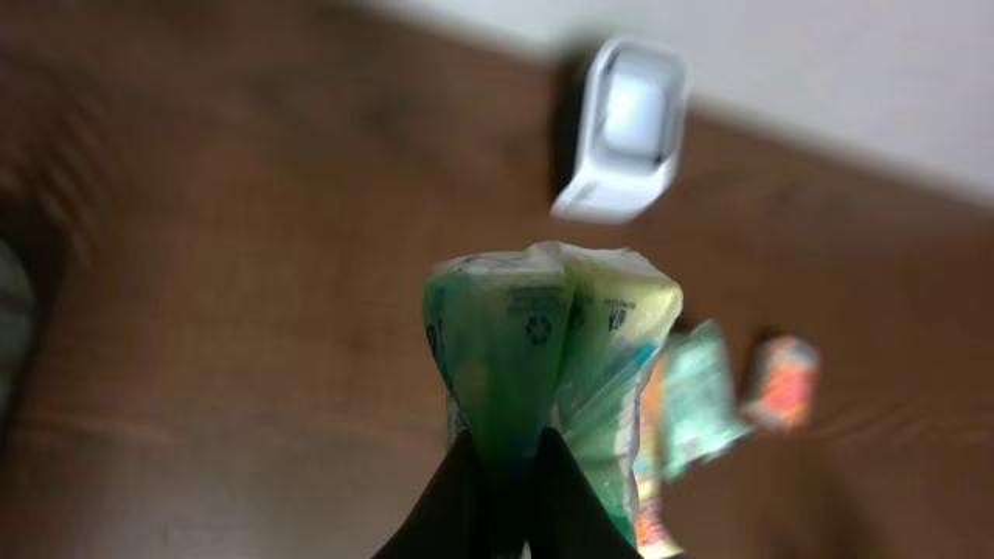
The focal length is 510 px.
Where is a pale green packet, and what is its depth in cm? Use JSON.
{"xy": [702, 429], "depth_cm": 43.1}
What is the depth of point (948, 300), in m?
0.668
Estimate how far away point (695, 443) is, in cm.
43.0
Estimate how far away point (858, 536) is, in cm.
53.0
